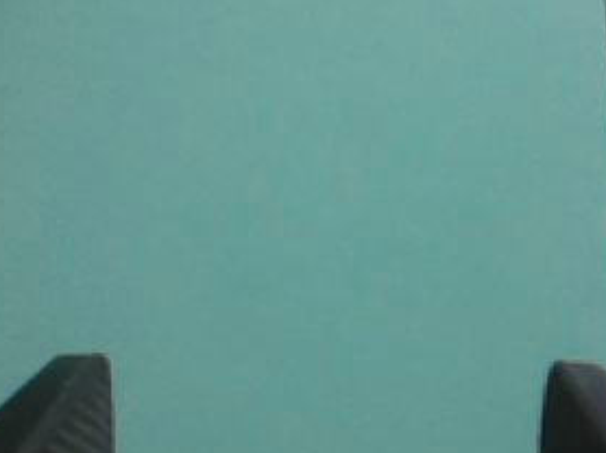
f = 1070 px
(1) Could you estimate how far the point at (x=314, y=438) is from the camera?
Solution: 458 mm, roughly.
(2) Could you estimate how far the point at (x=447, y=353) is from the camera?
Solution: 497 mm, roughly.
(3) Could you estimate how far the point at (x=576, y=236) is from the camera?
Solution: 551 mm, roughly.
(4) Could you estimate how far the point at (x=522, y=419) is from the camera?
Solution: 495 mm, roughly.
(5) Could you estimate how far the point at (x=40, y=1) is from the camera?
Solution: 501 mm, roughly.
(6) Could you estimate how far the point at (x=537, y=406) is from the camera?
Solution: 501 mm, roughly.
